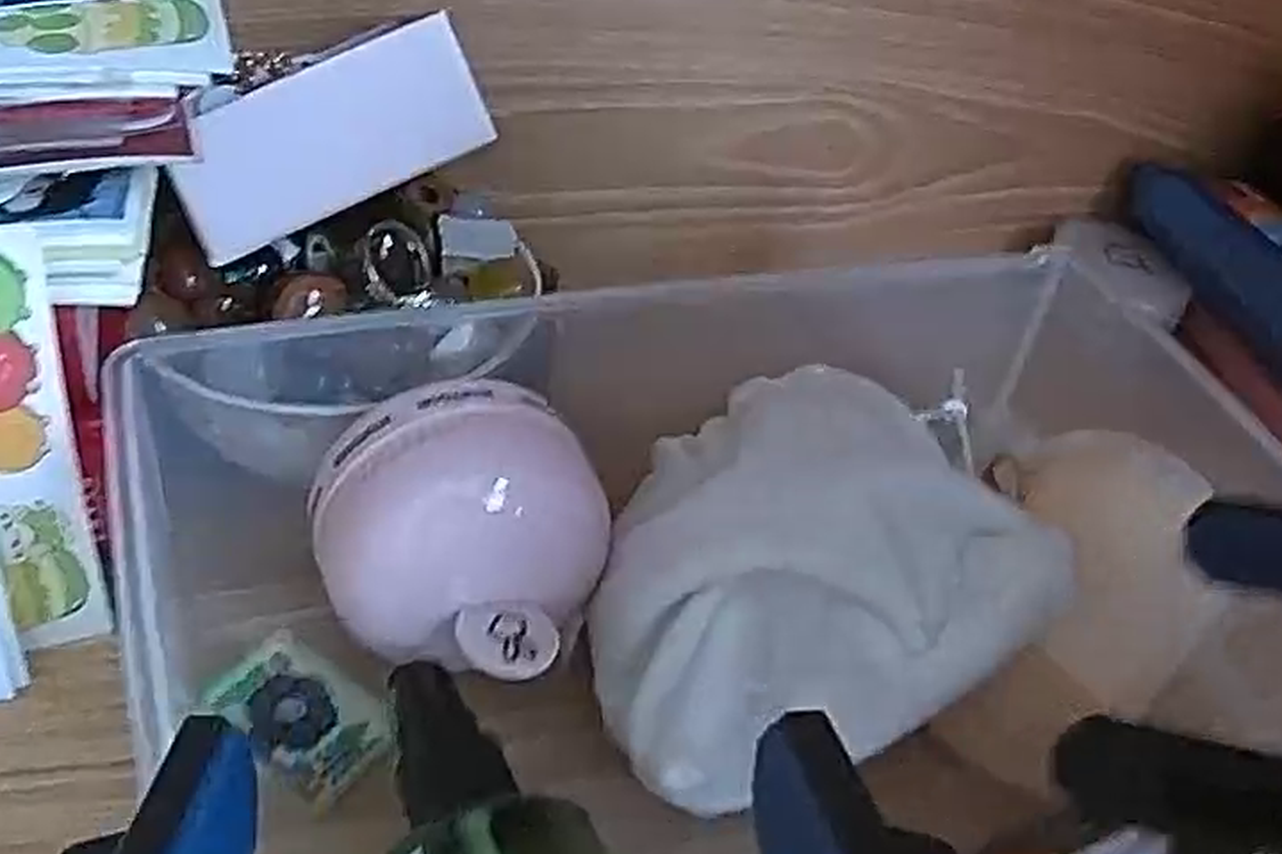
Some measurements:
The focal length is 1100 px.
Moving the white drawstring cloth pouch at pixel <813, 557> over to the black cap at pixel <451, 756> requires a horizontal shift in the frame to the left.
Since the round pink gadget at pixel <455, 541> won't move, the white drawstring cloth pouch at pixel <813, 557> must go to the left in the image to meet it.
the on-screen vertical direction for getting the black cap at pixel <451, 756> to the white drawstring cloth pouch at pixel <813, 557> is up
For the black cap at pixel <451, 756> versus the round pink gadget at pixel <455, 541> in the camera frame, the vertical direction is down.
